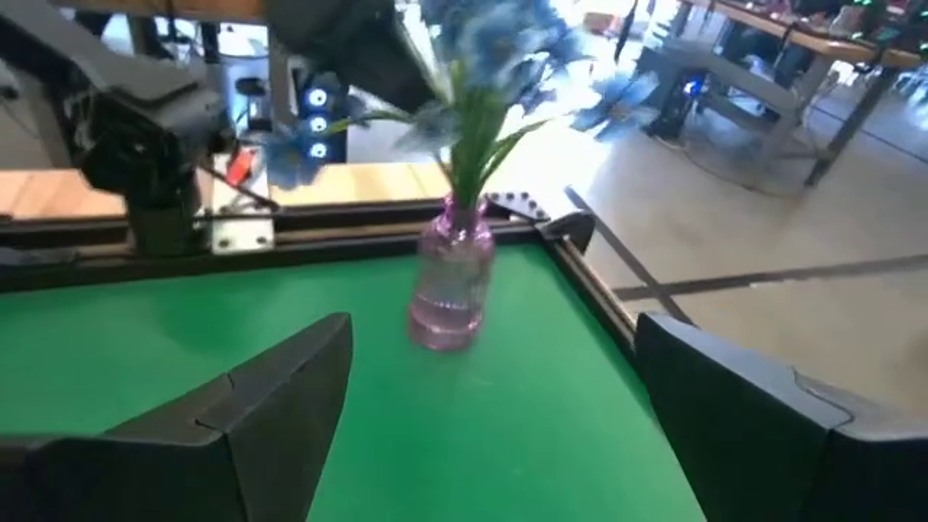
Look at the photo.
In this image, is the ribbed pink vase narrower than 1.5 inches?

Nope

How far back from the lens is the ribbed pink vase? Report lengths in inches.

I'd say 13.3 inches.

